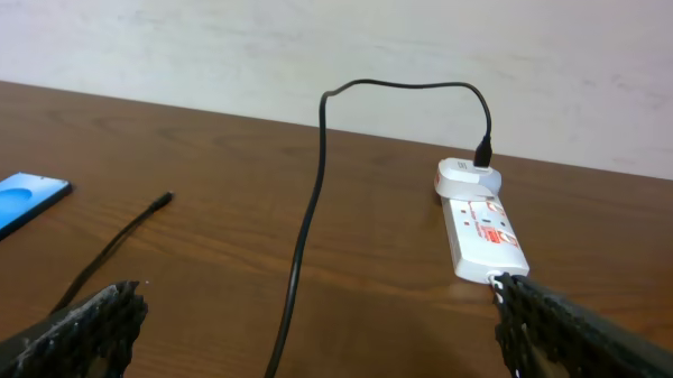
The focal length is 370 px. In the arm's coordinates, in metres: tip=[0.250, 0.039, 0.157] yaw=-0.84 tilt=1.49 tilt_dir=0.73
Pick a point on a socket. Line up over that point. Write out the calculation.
Socket: at (480, 224)
Where the gripper would land: below the picture
Gap right in the picture ~ 0.180 m
Gap up in the picture ~ 0.240 m
Picture right, in the arm's axes = (cos(yaw), sin(yaw)) = (cos(-0.84), sin(-0.84)) = (0.667, -0.745)
Picture up, in the arm's axes = (-sin(yaw), cos(yaw)) = (0.745, 0.667)
Move = gap right * picture right + gap up * picture up = 0.180 * (0.667, -0.745) + 0.240 * (0.745, 0.667) = (0.299, 0.026) m
Target = tip + move = (0.250, 0.039) + (0.299, 0.026) = (0.549, 0.065) m
Length of the move = sqrt(0.299**2 + 0.026**2) = 0.300 m
Already lined up (within 0.02 m)? 0.300 >= 0.02, so no
